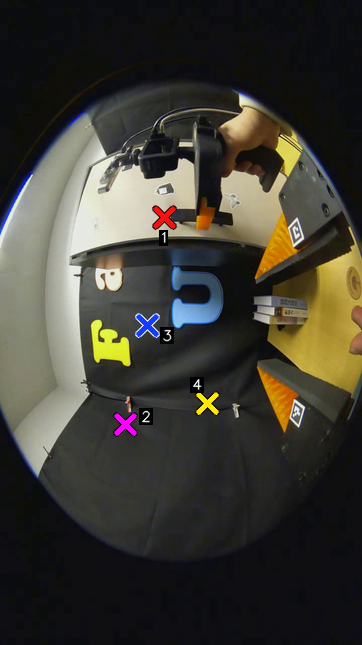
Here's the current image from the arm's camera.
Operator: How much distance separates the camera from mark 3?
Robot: That's 0.849 meters.
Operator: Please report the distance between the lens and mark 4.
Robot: 0.852 meters, roughly.
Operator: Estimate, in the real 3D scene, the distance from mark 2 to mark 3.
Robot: Around 0.577 meters, point to point.
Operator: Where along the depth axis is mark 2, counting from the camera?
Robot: The camera is 0.699 meters from mark 2.
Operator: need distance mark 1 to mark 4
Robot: The distance is about 0.918 meters.
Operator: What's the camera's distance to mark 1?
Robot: Depth: 0.317 meters.
